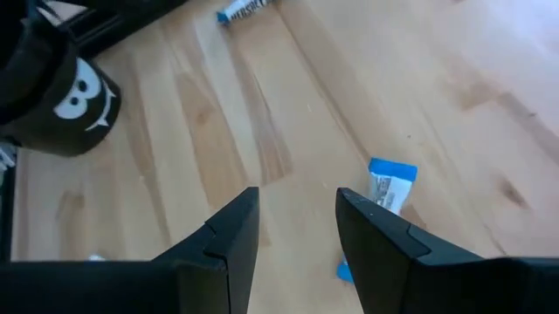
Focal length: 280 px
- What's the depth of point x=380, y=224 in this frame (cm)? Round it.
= 7
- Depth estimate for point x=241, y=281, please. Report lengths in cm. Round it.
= 8
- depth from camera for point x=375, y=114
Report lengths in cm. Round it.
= 24
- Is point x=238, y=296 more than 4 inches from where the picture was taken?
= no
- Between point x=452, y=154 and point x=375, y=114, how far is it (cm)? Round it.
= 7
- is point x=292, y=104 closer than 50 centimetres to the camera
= yes
